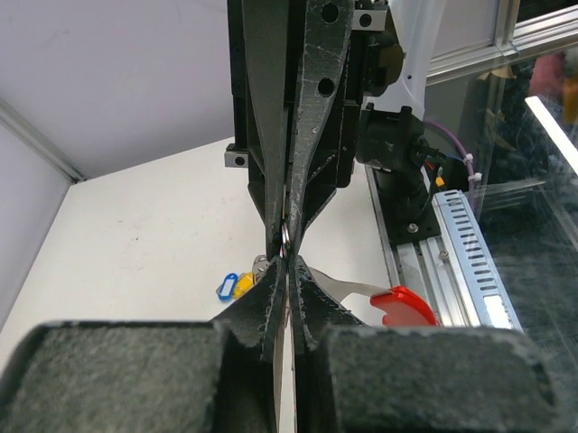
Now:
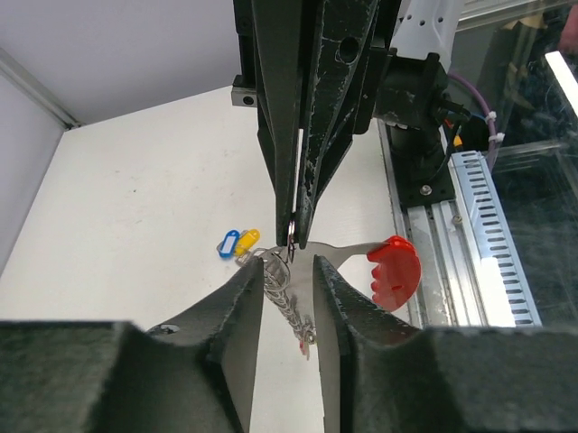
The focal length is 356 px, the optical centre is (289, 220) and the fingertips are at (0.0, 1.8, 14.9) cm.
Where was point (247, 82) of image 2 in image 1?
[238, 146]
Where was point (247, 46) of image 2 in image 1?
[241, 109]
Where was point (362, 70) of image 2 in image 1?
[339, 119]
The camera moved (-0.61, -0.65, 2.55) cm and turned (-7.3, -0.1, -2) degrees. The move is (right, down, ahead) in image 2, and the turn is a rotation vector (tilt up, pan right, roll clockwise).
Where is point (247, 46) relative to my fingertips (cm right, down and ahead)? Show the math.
Same point in image 1: (241, 109)
Lens distortion: small, but the parallax is too slight for a reliable depth
Depth by eye ≈ 17.3 cm
Right of the camera = (x − centre x) × depth / focal length = (247 − 289) × 17.3 / 356 = -2.0 cm
Down from the camera = (y − centre y) × depth / focal length = (46 − 220) × 17.3 / 356 = -8.5 cm
From the fingertips = (right, down, depth) − fingertips = (-2.0, -8.5, 17.3) − (0.0, 1.8, 14.9) = (-2.0, -10.3, 2.4) cm
Between the fingers? no
